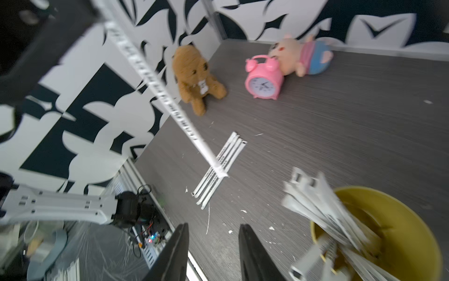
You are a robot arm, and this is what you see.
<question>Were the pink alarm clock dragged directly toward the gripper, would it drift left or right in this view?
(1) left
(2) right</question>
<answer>1</answer>
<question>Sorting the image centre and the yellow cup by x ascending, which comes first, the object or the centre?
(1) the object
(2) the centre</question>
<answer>2</answer>
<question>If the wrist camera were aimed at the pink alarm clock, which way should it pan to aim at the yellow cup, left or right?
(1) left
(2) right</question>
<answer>2</answer>
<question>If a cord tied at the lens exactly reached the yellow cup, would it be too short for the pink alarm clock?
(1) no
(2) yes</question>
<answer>2</answer>
